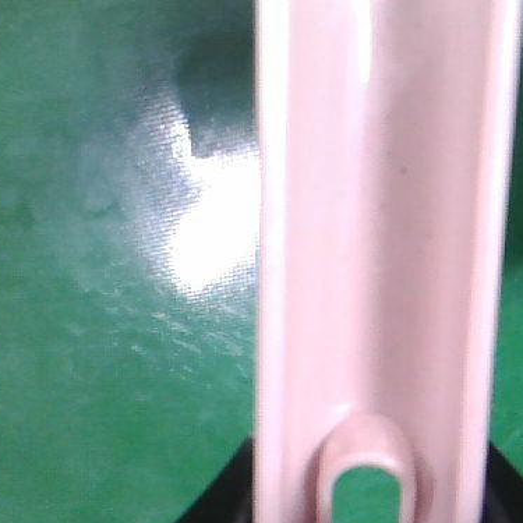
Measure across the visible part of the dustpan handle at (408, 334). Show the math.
True span ≈ 3.2 cm
Opposite edges: (259, 333), (493, 335)
Span in pixels = √((493 - 259)² + (335 - 333)²) = 234 px
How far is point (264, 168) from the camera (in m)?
0.095
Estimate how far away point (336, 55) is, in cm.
10.3
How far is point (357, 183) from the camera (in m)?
0.109
